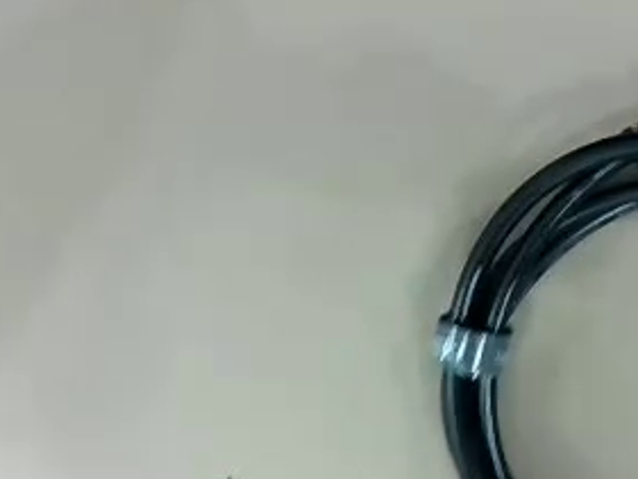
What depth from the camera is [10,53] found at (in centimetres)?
28.4

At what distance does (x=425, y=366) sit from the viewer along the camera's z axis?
0.807 ft

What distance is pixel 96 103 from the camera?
274 millimetres

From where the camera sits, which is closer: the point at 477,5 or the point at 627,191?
the point at 627,191

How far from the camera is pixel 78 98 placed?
276 mm

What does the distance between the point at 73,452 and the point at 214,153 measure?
4.61 inches

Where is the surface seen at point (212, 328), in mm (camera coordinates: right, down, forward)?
(-35, 28, 264)

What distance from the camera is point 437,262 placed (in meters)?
0.245

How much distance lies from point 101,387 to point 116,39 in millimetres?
118

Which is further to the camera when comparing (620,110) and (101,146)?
(101,146)

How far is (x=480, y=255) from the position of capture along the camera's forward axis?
223mm

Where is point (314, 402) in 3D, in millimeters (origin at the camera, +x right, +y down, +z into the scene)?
(-2, 51, 255)

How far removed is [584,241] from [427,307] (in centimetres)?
5.1

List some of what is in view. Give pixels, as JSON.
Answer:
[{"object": "coiled cable", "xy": [525, 248]}]

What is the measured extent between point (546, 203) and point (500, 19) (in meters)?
0.060

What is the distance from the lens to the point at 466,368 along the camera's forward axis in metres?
0.222

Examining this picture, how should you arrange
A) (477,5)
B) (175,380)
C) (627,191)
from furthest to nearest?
1. (175,380)
2. (477,5)
3. (627,191)

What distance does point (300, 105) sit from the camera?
0.255m
